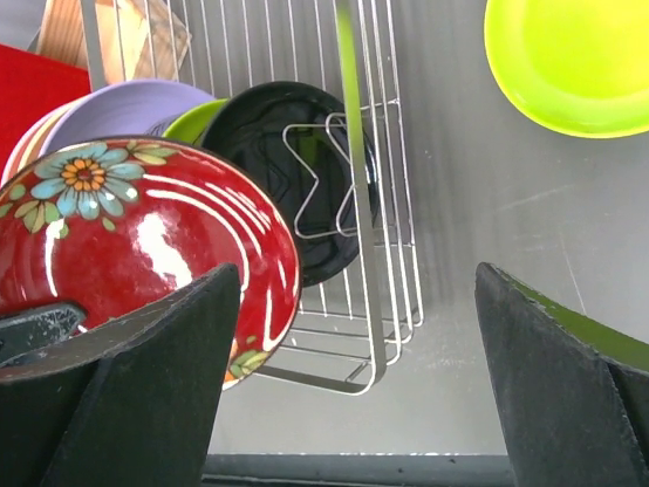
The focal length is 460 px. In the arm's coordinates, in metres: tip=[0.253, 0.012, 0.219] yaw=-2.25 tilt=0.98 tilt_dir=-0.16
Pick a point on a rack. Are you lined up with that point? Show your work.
Rack: at (277, 1)
Spot straight below the gripper: (538, 223)
Error right in the picture: about -0.245 m
Error up in the picture: about 0.200 m
Picture right, in the arm's axes = (cos(yaw), sin(yaw)) = (cos(-2.25), sin(-2.25)) = (-0.628, -0.778)
Picture up, in the arm's axes = (-sin(yaw), cos(yaw)) = (0.778, -0.628)
Move = error right * picture right + error up * picture up = -0.245 * (-0.628, -0.778) + 0.200 * (0.778, -0.628) = (0.309, 0.065) m
Goal = tip + move = (0.253, 0.012) + (0.309, 0.065) = (0.562, 0.077) m
Distance to move = sqrt(0.309^2 + 0.065^2) = 0.316 m
Lined up (within 0.02 m)? 0.316 >= 0.02, so no
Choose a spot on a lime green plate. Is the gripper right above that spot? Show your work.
Lime green plate: at (615, 23)
Spot straight below the gripper: (538, 223)
Error right in the picture: about 0.047 m
Error up in the picture: about 0.125 m
Picture right, in the arm's axes = (cos(yaw), sin(yaw)) = (cos(-2.25), sin(-2.25)) = (-0.628, -0.778)
Picture up, in the arm's axes = (-sin(yaw), cos(yaw)) = (0.778, -0.628)
Move = error right * picture right + error up * picture up = 0.047 * (-0.628, -0.778) + 0.125 * (0.778, -0.628) = (0.068, -0.115) m
Goal = tip + move = (0.253, 0.012) + (0.068, -0.115) = (0.321, -0.103) m
Distance to move = sqrt(0.068^2 + (-0.115)^2) = 0.134 m
Lined up (within 0.02 m)? 0.134 >= 0.02, so no
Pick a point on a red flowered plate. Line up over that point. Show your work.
Red flowered plate: at (107, 224)
Spot straight below the gripper: (538, 223)
Error right in the picture: about -0.159 m
Error up in the picture: about 0.006 m
Picture right, in the arm's axes = (cos(yaw), sin(yaw)) = (cos(-2.25), sin(-2.25)) = (-0.628, -0.778)
Picture up, in the arm's axes = (-sin(yaw), cos(yaw)) = (0.778, -0.628)
Move = error right * picture right + error up * picture up = -0.159 * (-0.628, -0.778) + 0.006 * (0.778, -0.628) = (0.105, 0.120) m
Goal = tip + move = (0.253, 0.012) + (0.105, 0.120) = (0.358, 0.132) m
Distance to move = sqrt(0.105^2 + 0.120^2) = 0.159 m
Lined up already (within 0.02 m)? 0.159 >= 0.02, so no
